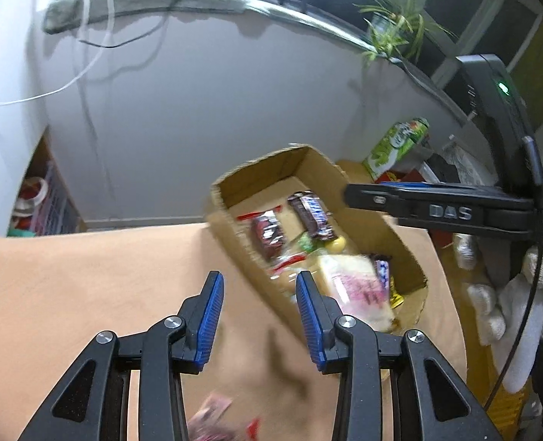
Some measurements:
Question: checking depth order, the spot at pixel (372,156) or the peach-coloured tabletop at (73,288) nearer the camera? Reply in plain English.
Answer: The nearer to the camera, of the spot at pixel (372,156) and the peach-coloured tabletop at (73,288), is the peach-coloured tabletop at (73,288).

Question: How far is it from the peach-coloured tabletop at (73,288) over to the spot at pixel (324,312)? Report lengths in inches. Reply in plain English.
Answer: The actual distance between the peach-coloured tabletop at (73,288) and the spot at pixel (324,312) is close to 9.1 in.

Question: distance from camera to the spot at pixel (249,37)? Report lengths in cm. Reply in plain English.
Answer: The spot at pixel (249,37) has a depth from the camera of 38.7 cm.

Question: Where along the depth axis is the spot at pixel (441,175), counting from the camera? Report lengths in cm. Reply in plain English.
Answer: The camera is separated from the spot at pixel (441,175) by 82.7 cm.

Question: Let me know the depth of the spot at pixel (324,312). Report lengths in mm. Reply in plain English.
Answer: From the lens, the spot at pixel (324,312) is about 84 mm away.

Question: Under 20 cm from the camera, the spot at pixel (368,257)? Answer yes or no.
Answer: no

